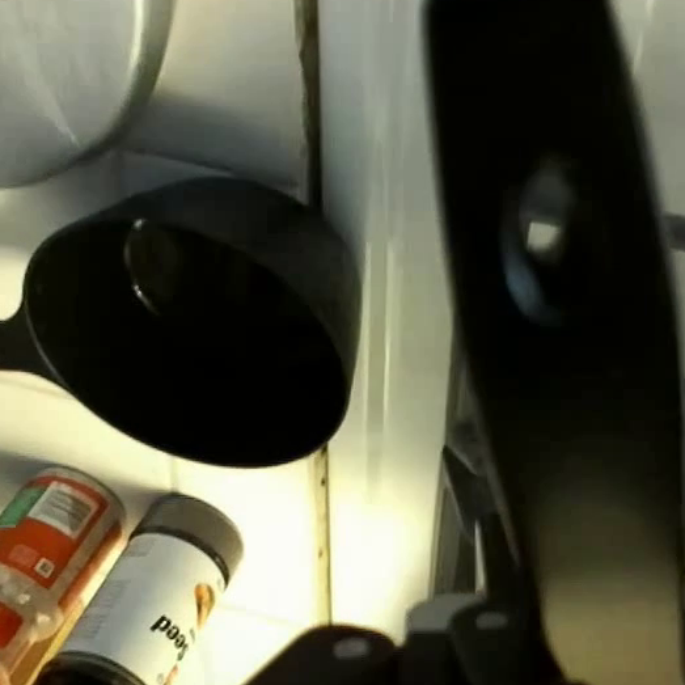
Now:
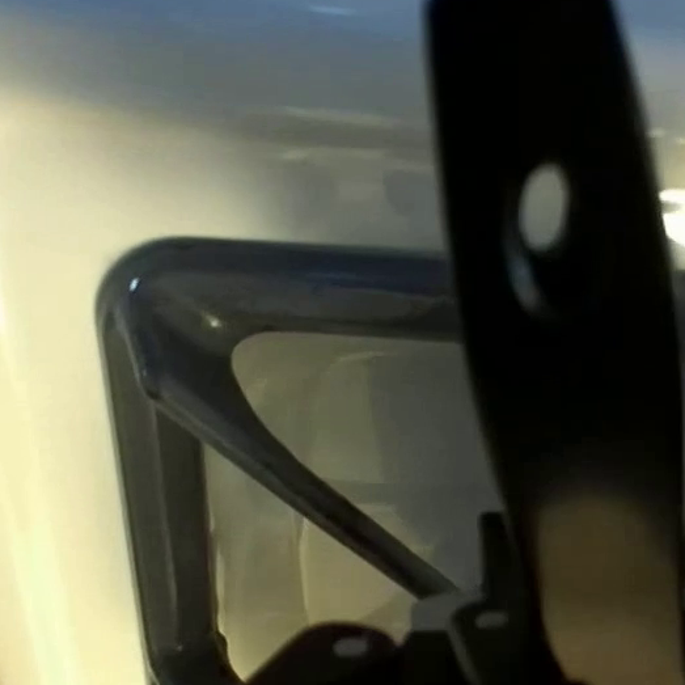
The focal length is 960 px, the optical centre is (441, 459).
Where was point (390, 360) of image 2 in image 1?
out of view
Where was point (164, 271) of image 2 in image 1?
out of view
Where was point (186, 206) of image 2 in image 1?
out of view
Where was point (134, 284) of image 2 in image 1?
out of view
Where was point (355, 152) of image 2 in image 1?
out of view
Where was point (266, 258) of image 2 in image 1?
out of view
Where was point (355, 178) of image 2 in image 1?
out of view
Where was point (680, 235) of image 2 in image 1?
out of view
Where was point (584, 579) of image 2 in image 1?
moved
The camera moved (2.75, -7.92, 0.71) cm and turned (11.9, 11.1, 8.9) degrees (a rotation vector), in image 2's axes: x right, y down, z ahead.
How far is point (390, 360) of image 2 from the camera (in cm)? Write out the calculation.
In image 1: out of view, so can't triangulate
Depth by eye ≈ 23.5 cm
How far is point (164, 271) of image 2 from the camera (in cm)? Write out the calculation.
In image 1: out of view, so can't triangulate
Depth by eye ≈ 19.5 cm
